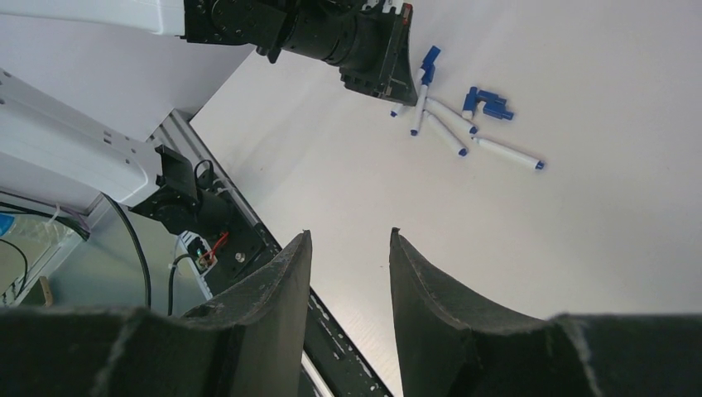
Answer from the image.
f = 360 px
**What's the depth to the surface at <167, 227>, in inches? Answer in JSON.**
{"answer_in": 17.9}

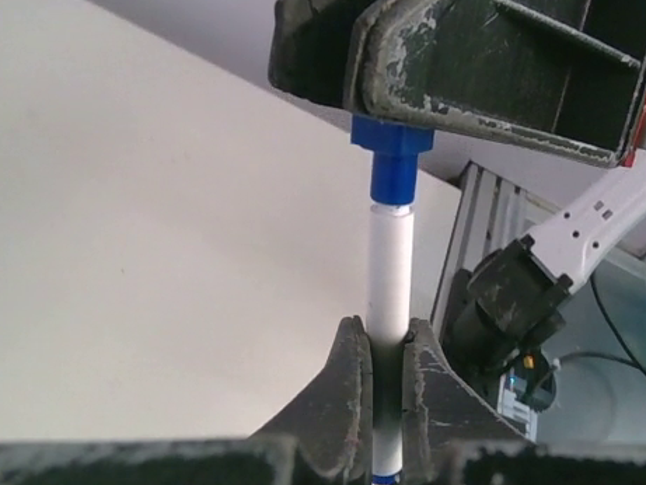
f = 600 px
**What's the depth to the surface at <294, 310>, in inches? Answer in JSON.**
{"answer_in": 22.9}

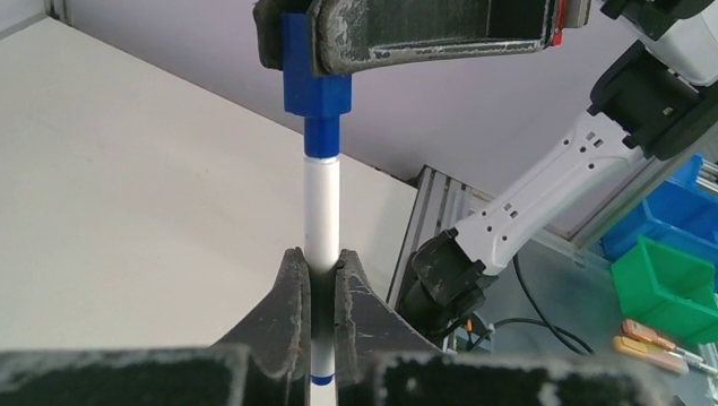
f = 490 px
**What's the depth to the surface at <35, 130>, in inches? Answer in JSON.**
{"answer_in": 25.1}

